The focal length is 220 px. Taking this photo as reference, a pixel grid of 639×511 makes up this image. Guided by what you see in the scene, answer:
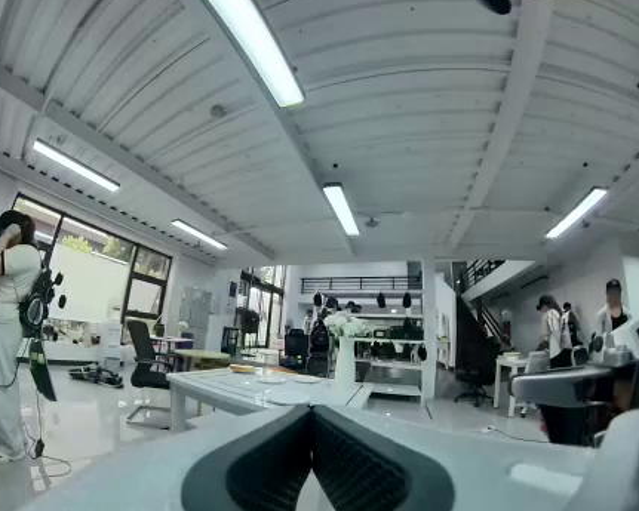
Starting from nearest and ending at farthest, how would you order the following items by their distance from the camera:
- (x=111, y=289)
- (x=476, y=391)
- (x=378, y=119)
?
(x=378, y=119), (x=476, y=391), (x=111, y=289)

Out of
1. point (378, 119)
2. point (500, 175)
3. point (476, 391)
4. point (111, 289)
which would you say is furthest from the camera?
point (111, 289)

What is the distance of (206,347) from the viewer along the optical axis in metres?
4.613

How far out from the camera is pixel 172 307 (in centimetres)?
407.8

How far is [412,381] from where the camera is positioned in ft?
12.300

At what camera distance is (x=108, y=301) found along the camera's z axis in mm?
3229

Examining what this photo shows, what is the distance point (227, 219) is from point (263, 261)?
1.444 m

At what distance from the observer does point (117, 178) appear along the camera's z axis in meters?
2.561

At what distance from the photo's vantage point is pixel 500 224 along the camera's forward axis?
3146mm

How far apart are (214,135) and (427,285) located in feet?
13.345

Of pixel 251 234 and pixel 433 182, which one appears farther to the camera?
pixel 251 234

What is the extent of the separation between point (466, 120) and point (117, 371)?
6.074 meters

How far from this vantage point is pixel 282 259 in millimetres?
5101

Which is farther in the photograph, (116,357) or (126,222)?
(126,222)

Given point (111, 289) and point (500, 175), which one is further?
point (111, 289)

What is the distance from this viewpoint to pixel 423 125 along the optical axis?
6.265 feet

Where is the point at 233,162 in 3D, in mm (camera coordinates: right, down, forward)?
(-998, -1133, 2516)

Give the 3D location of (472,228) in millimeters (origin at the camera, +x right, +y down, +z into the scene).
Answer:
(2555, -517, 3417)

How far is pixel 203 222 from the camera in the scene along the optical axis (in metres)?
3.803

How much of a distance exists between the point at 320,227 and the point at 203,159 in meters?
2.181

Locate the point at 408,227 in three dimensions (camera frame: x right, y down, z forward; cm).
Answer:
(151.8, -50.7, 374.8)

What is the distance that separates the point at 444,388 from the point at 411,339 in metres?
1.359

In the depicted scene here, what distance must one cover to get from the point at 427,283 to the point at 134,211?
567.5cm
